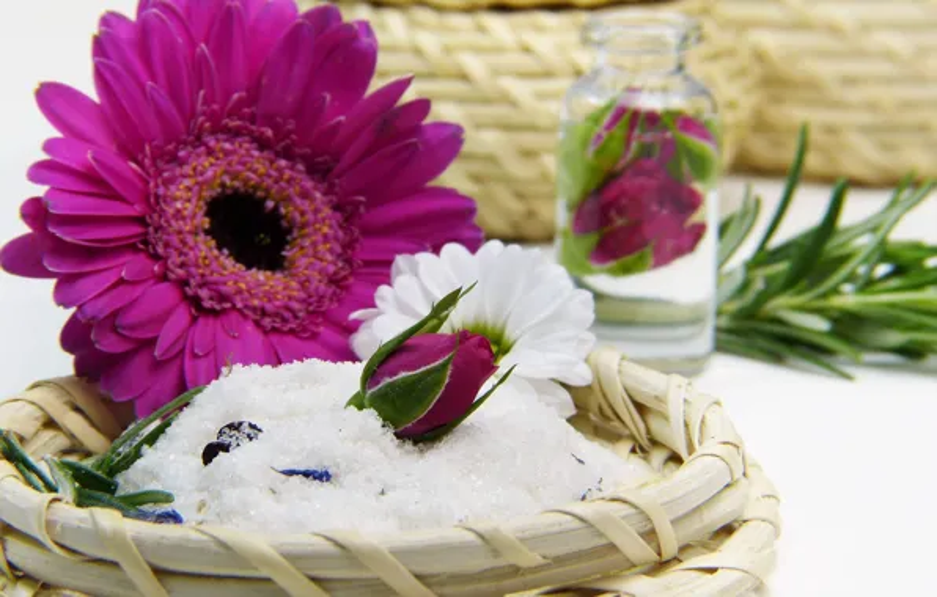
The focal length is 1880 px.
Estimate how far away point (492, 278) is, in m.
0.353
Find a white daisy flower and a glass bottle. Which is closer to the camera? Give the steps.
White daisy flower: at (494, 313), depth: about 35.4 cm
Glass bottle: at (643, 189), depth: about 40.6 cm
Compare the depths: 35.4 < 40.6
Closer: white daisy flower
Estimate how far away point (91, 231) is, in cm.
34.5
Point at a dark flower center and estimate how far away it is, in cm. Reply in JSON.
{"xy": [252, 231], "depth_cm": 37.6}
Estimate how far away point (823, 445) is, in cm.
38.9
